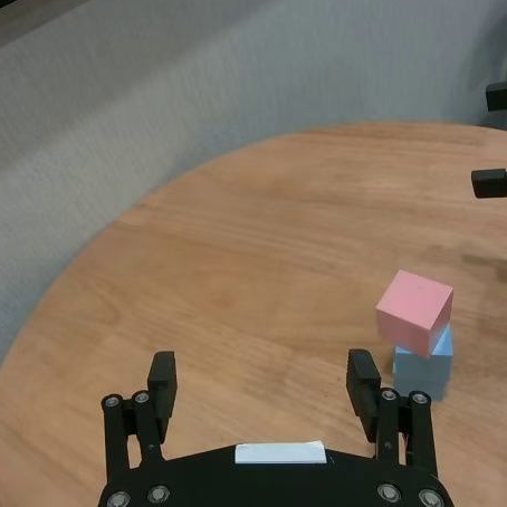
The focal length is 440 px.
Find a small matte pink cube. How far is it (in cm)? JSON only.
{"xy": [413, 311], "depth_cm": 22.9}
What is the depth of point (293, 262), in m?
0.395
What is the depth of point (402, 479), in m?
0.098
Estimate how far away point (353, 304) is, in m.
0.348
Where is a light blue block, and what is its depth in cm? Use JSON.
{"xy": [409, 366], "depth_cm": 25.6}
